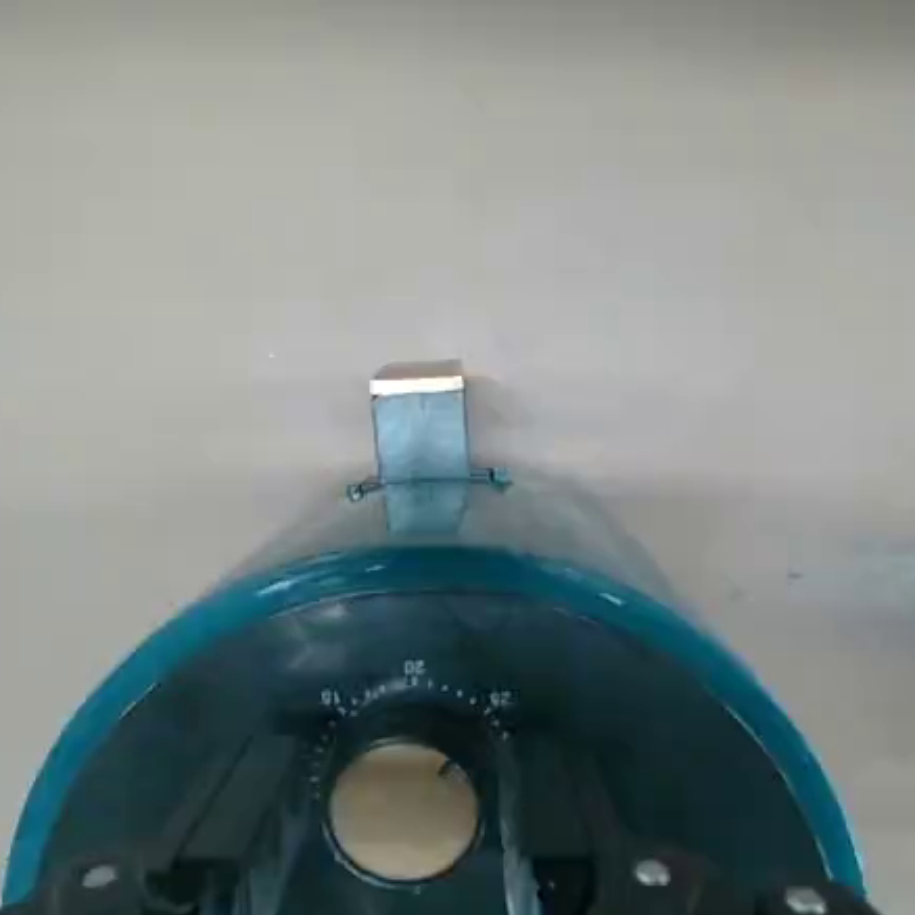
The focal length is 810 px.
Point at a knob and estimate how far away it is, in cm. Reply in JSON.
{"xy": [406, 809], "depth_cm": 16.4}
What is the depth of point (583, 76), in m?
0.41
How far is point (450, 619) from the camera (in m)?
0.18
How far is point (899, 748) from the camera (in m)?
0.45
